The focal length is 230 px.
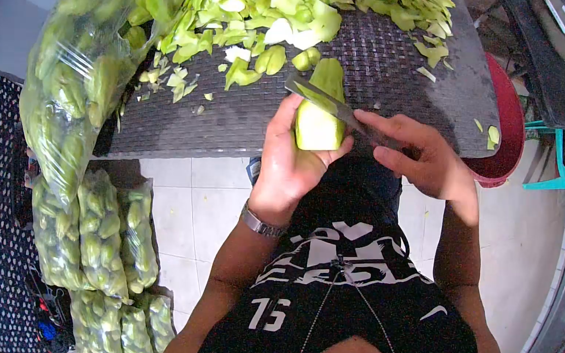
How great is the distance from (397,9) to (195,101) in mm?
424

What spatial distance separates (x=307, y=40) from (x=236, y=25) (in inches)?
5.52

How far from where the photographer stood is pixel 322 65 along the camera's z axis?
277mm

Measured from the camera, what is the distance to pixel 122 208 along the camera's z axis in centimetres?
92.9

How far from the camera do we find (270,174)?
27.3cm

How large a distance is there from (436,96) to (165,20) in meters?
0.56

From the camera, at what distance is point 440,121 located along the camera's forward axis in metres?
0.31

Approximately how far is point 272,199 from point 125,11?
414mm

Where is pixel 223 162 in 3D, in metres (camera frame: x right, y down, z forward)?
(-0.294, -0.069, 1.107)

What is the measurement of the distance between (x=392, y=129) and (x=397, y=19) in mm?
268

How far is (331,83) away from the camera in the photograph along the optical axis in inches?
10.09

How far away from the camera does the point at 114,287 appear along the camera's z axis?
740mm

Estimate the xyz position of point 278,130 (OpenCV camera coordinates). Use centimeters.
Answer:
(-0.4, -5.4, 26.4)

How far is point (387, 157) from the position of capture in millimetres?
241

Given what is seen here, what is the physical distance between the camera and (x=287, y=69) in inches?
13.96

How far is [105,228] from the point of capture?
2.553 feet

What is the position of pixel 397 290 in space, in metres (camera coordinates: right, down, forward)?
(0.138, 0.139, 0.225)

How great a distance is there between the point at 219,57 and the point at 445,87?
42.5 centimetres
